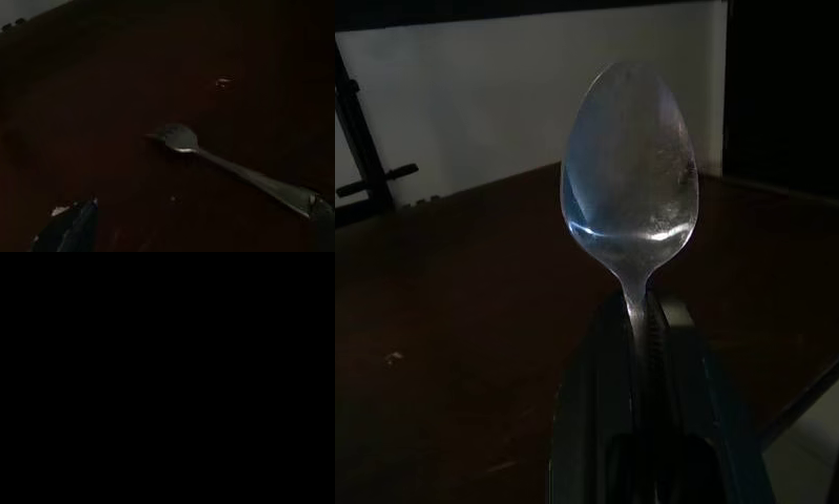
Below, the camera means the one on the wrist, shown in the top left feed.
When you look at this photo, can you tell me which of the two, the fork at (234, 170) or pixel (53, 93), is positioned farther away from the camera that took it?
A: pixel (53, 93)
B: the fork at (234, 170)
A
From the camera, how far is pixel (3, 195)?
A: 15.1 centimeters
B: 21.4 centimeters
C: 30.4 centimeters
C
Say how far pixel (137, 99) is from pixel (53, 93).
A: 18.7 centimeters
B: 9.3 centimeters
C: 4.6 centimeters
D: 2.3 centimeters
B
Camera distance of pixel (132, 216)?
A: 27.1 centimeters
B: 18.5 centimeters
A
Quick one: depth of pixel (137, 99)?
A: 10.3 centimeters
B: 25.5 centimeters
C: 40.3 centimeters
D: 16.2 centimeters
C
what depth is pixel (124, 241) at
A: 16.5 centimeters
B: 25.4 centimeters
B
Depth ordering question: pixel (85, 127) in front of pixel (151, 239) relative to the camera?
A: No
B: Yes
A
